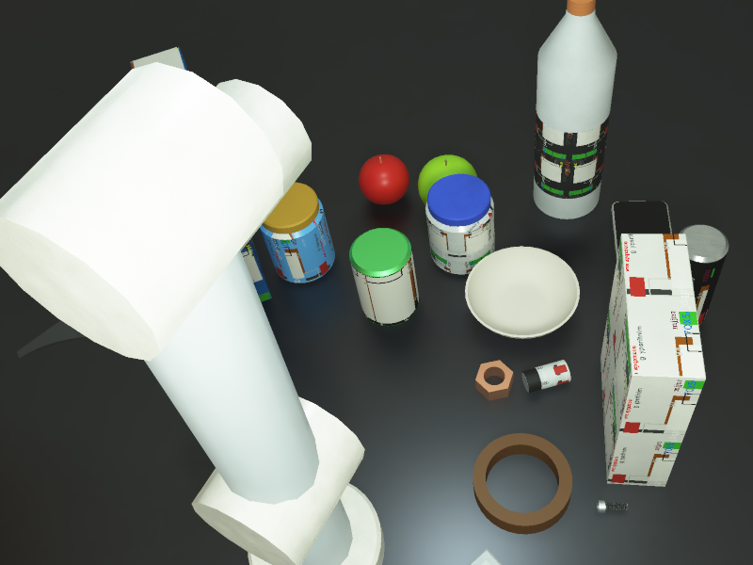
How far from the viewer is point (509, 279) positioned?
1.03 m

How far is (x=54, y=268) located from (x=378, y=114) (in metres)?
0.92

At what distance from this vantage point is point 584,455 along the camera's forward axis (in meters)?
0.88

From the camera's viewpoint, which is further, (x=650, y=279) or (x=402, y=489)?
(x=402, y=489)

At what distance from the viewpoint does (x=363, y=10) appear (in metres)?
1.43

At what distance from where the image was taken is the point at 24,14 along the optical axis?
1.56 m

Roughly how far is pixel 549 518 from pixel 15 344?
0.72m

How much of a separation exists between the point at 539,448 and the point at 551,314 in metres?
0.19

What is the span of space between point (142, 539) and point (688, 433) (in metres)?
0.61

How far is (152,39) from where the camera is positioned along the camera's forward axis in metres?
1.46

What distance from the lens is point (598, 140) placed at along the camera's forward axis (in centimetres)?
98.0

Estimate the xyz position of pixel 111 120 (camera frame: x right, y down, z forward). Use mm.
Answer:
(-129, -79, 394)

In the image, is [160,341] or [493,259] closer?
[160,341]

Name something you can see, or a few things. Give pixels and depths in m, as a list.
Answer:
- bolt (610, 506): 0.833 m

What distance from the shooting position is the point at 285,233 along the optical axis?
3.254ft

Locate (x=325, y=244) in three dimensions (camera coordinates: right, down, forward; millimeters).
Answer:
(-66, -49, 1040)

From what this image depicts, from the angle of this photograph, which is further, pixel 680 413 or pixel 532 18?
pixel 532 18

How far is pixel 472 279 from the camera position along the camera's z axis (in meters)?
1.00
